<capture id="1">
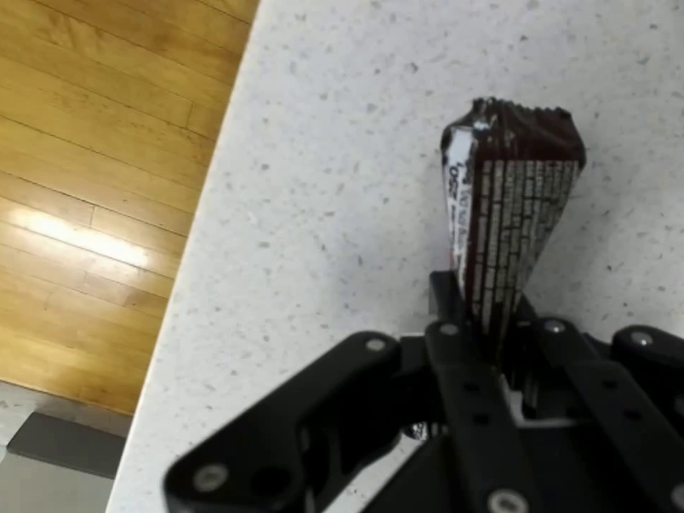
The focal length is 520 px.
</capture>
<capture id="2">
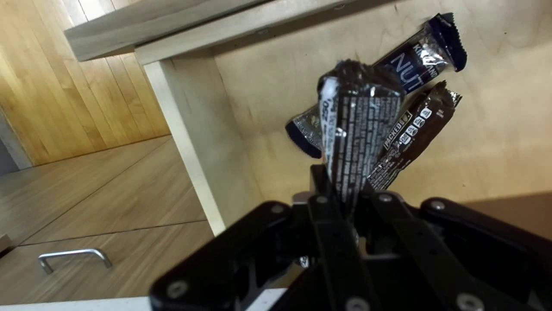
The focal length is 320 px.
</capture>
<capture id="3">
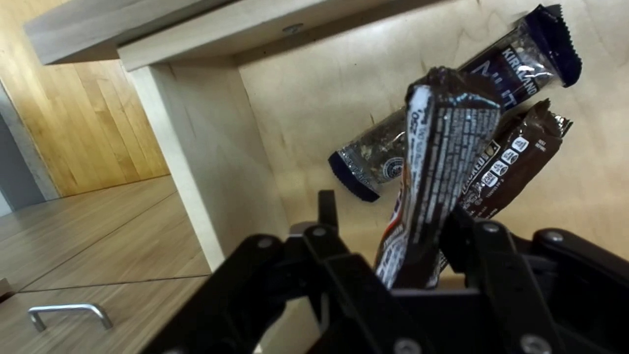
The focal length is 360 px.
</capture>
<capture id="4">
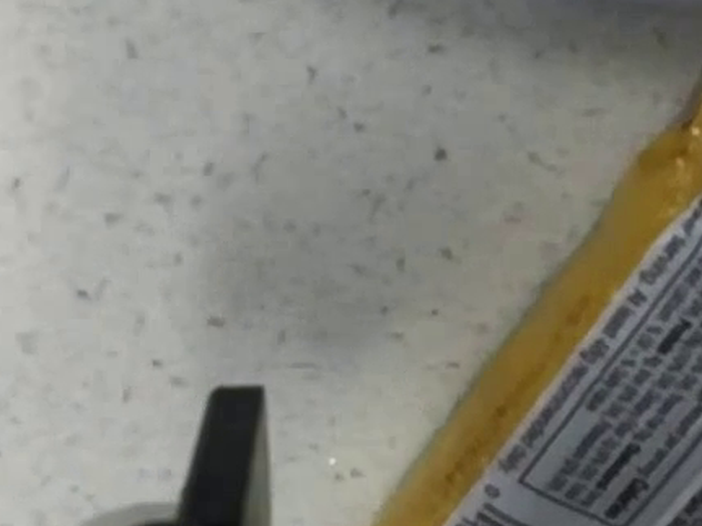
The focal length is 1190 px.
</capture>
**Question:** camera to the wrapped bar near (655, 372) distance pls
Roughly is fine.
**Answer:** About 17 cm from the camera.

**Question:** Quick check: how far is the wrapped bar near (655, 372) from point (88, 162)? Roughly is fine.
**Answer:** My estimate is 9 cm.

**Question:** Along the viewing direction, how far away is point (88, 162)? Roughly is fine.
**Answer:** 18 cm or so.

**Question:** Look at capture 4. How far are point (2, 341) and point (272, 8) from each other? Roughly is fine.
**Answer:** Looks like 7 cm.

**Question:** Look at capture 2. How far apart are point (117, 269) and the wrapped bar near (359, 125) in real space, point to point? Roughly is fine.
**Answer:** 38 cm

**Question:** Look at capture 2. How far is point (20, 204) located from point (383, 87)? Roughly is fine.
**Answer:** Around 97 cm, point to point.

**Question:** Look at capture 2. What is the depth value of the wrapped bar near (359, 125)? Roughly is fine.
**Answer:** The wrapped bar near (359, 125) sits about 12 cm away.

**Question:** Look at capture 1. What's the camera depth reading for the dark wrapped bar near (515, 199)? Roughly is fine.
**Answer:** About 12 cm from the camera.

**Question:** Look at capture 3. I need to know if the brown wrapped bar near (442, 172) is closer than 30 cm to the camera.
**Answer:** Yes.

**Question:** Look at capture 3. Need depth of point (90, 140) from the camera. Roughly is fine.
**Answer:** Roughly 135 cm.

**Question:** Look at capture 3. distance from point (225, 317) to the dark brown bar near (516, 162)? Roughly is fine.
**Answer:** I'd say 19 cm.

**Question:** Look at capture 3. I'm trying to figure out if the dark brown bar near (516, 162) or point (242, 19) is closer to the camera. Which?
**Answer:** Point (242, 19) is in front.

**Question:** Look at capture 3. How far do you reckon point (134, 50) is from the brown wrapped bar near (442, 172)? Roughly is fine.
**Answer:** About 15 cm apart.

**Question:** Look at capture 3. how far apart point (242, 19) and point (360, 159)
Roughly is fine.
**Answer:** Just about 13 cm.

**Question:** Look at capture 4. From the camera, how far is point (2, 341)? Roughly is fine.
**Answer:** Its depth is about 19 cm.

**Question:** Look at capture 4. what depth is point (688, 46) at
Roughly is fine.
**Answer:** 17 cm, roughly.

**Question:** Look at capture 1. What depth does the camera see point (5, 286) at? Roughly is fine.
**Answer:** About 136 cm from the camera.

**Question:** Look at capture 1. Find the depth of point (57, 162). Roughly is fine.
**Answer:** About 117 cm from the camera.

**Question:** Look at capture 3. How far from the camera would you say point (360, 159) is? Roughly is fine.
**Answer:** The camera is 25 cm from point (360, 159).

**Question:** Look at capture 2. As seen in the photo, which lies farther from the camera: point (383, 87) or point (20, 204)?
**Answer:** Probably point (20, 204).

